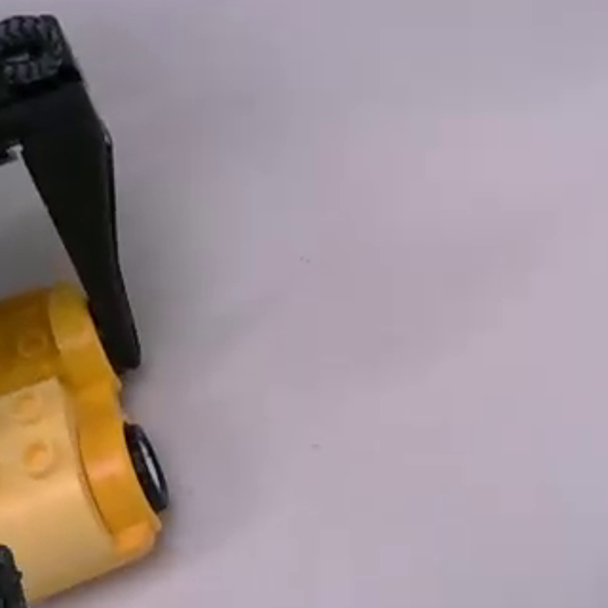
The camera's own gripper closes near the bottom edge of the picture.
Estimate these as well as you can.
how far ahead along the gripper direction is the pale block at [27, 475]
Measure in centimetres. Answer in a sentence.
The gripper's remaining advance to be level with the pale block at [27, 475] is 8.0 cm.

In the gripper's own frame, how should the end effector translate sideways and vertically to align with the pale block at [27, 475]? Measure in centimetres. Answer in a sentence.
The alignment correction needed for the pale block at [27, 475] in the gripper's own frame is 9.1 cm to the left and 4.7 cm down.

